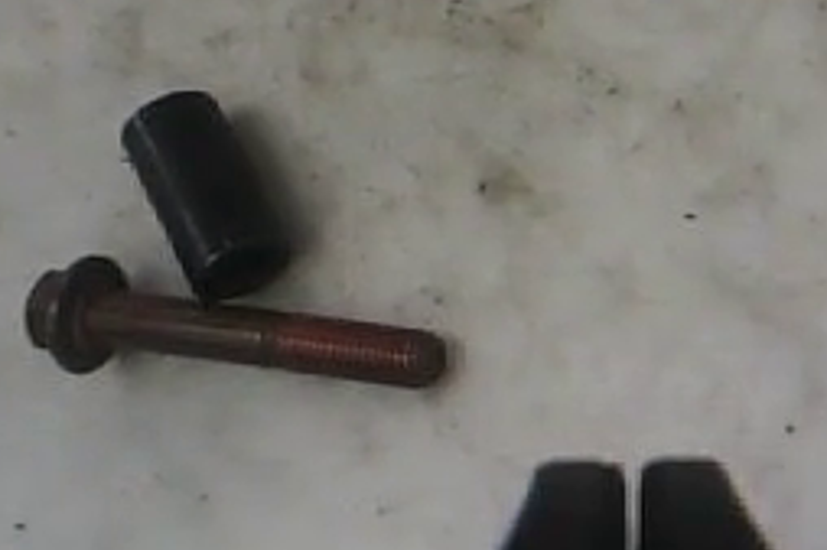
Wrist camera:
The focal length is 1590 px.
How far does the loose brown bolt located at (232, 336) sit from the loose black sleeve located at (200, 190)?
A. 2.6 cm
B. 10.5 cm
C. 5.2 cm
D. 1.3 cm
A.
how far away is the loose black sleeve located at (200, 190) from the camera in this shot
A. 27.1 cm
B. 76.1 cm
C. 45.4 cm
A.
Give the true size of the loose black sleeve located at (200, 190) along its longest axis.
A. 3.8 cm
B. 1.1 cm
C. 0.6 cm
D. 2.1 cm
A.
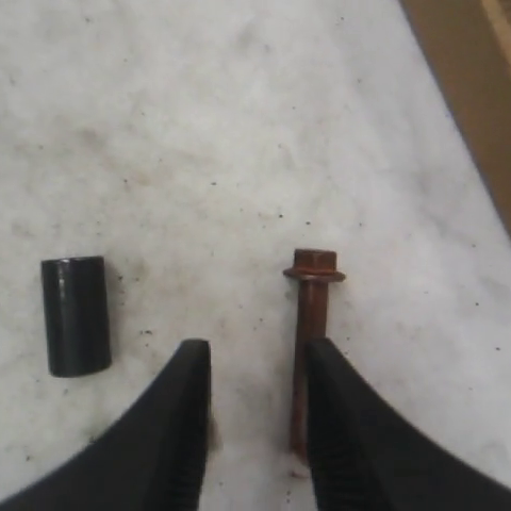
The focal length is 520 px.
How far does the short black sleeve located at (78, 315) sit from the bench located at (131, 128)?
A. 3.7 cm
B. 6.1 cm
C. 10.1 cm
B.
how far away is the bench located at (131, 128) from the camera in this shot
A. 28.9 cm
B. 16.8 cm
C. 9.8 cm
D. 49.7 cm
B.
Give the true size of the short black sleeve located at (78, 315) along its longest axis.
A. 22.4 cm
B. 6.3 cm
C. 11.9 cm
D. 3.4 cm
D.
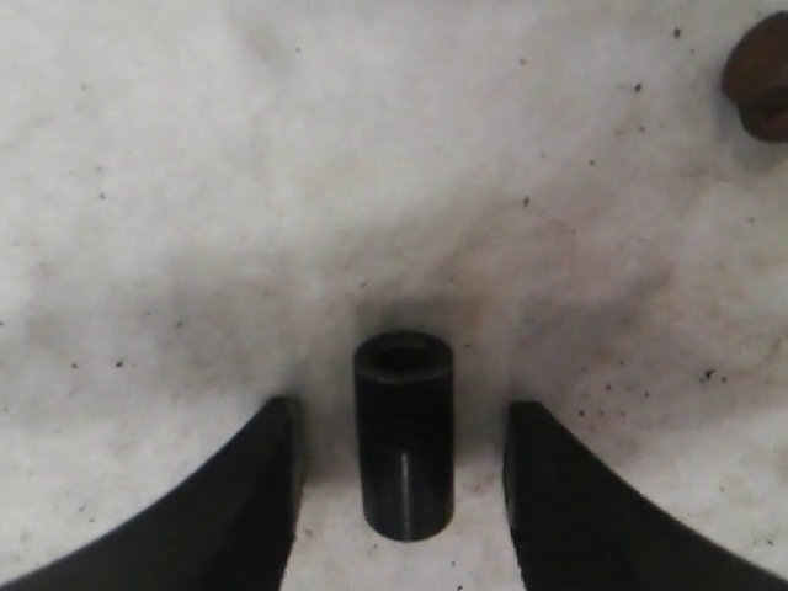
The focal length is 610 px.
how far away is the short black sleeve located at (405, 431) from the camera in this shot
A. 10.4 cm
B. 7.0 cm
A.
